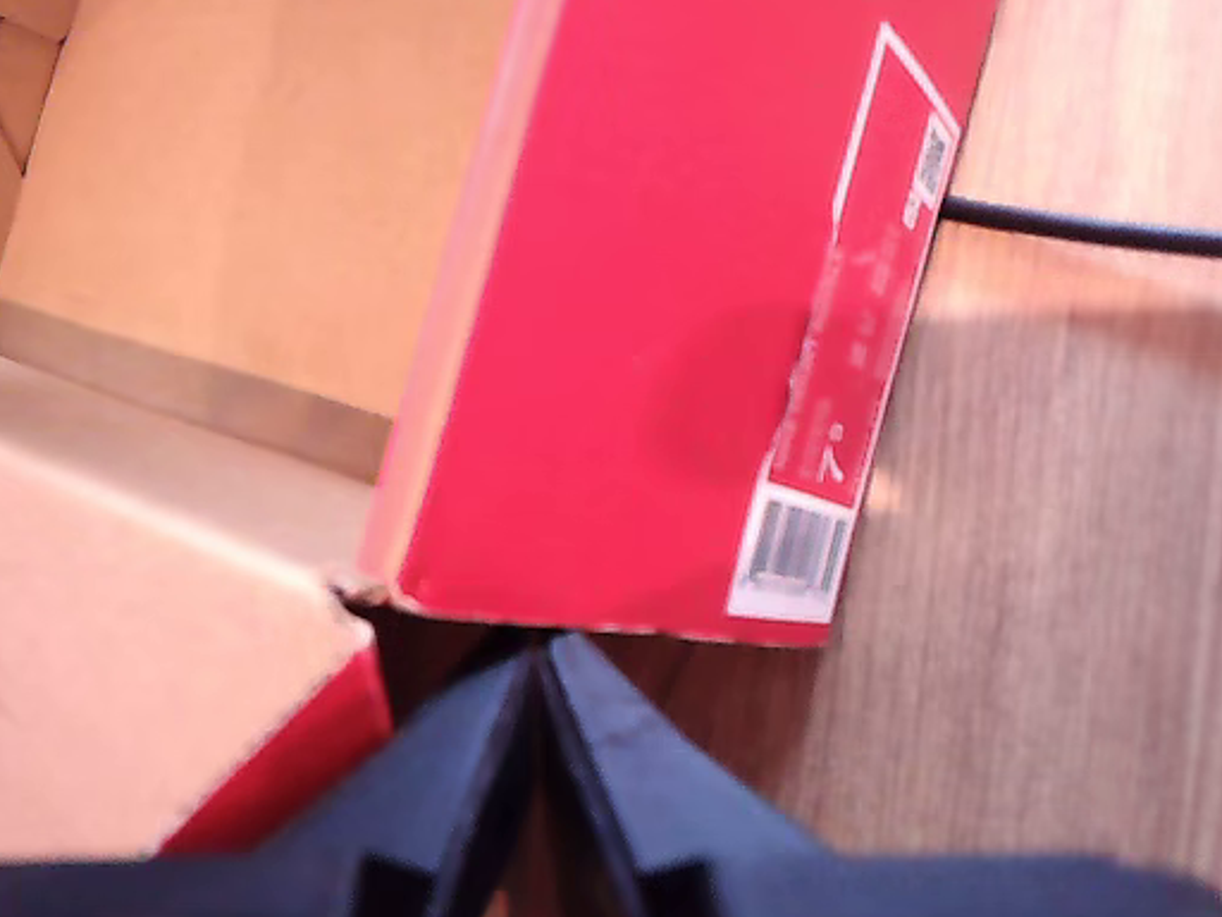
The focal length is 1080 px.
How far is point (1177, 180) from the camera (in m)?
0.172
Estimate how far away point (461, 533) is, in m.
0.104
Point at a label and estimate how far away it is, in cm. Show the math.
Position in the image: (860, 335)
Endpoints: (775, 620), (921, 70)
Size in the image = sqrt((921 - 775)^2 + (620 - 70)^2) = 569 px
Physical size ≈ 8.8 cm
Distance = focal length * physical size / size in the image = 1080 * 8.8 / 569 = 16.7 cm
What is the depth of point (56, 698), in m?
0.154
